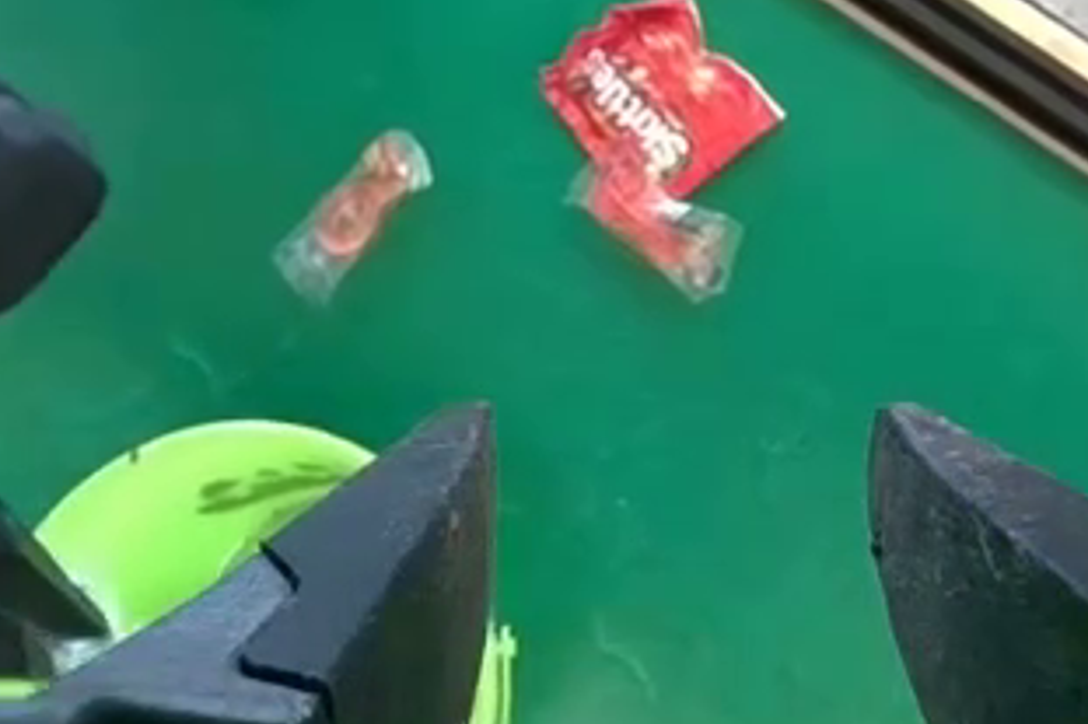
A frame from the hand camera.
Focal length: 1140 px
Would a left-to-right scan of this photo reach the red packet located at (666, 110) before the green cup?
no

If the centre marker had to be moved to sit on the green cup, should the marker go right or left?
left

